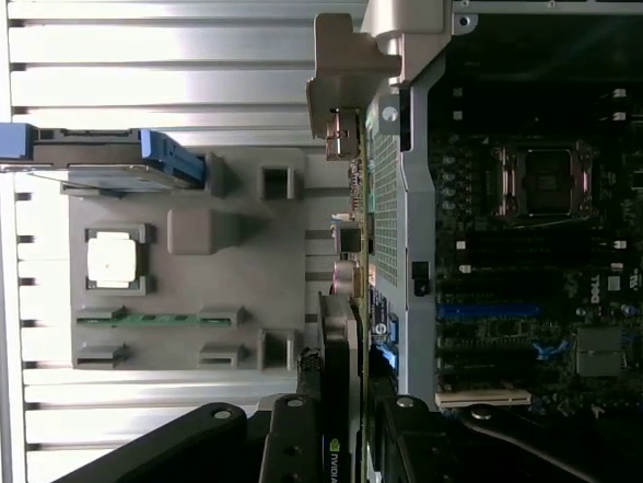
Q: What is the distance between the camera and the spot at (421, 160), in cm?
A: 25.5
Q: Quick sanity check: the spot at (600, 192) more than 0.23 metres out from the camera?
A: yes
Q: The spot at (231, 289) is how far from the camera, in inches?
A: 15.9
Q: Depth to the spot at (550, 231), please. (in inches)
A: 15.5
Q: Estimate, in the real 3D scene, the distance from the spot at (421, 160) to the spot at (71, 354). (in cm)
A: 36.6
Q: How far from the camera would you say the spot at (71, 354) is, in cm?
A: 40.5
